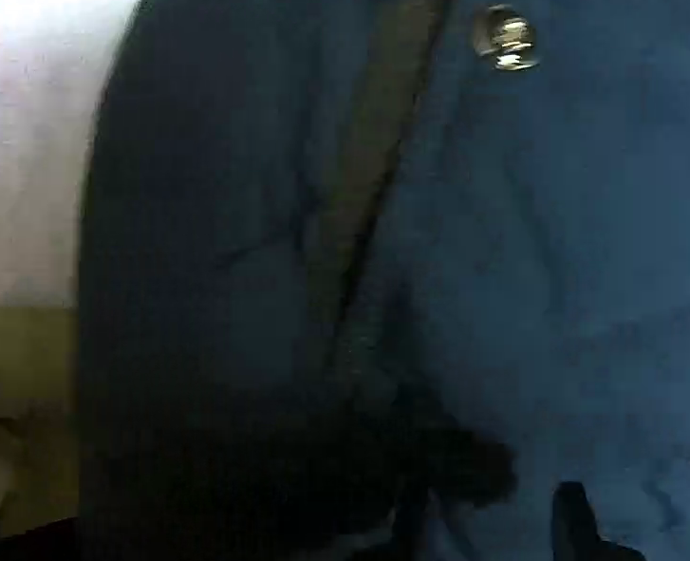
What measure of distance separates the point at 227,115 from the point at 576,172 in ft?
0.269

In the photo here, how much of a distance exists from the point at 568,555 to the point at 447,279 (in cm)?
6.5

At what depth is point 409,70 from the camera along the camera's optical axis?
0.125 metres

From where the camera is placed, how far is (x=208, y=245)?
124 millimetres

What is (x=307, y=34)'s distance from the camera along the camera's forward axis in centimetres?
12.3

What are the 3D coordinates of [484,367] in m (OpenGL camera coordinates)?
(0.033, -0.021, -0.133)

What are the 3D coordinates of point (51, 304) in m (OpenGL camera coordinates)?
(-0.071, -0.004, -0.128)

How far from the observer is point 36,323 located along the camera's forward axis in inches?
5.02

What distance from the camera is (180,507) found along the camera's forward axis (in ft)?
0.411

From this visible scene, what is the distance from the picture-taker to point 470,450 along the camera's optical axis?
13.7 cm

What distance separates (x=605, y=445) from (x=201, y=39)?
144 mm

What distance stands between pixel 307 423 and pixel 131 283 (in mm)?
50

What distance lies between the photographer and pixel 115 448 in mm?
124

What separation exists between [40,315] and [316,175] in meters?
0.074

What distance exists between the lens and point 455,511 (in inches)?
5.50

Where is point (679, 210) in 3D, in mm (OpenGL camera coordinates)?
(87, 21, -135)

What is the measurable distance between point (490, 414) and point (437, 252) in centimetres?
4.2

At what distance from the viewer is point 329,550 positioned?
13.1cm
